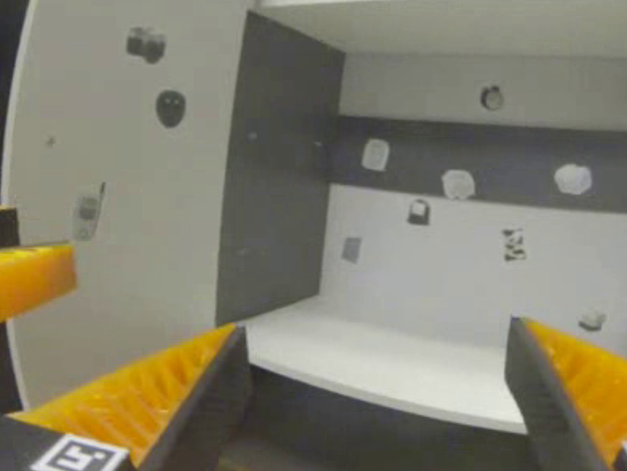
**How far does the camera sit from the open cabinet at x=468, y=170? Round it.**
66 cm

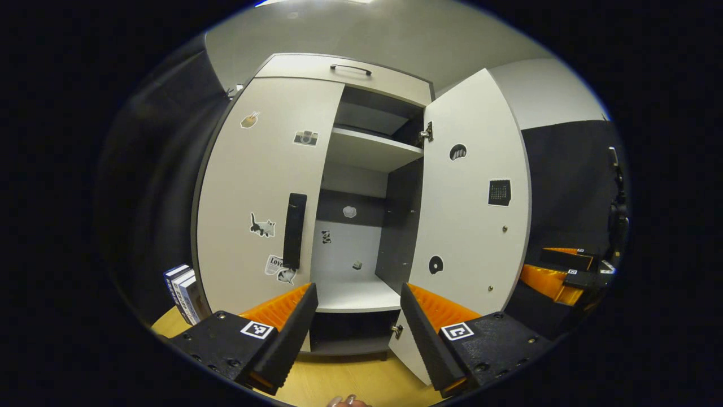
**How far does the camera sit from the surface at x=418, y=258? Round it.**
37 cm

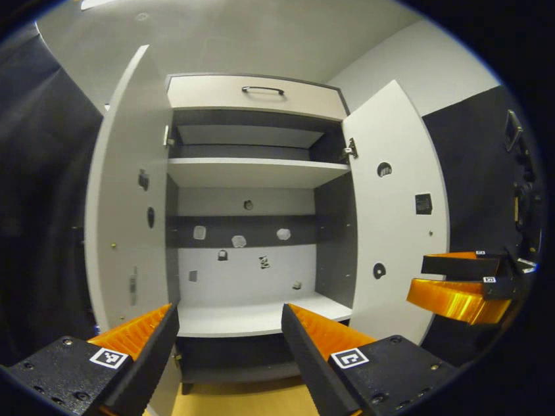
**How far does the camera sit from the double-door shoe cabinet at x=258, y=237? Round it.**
74 cm

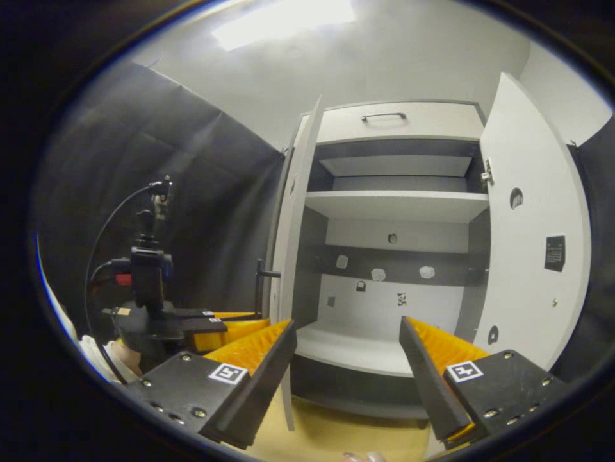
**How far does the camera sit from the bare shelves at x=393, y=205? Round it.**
46 cm

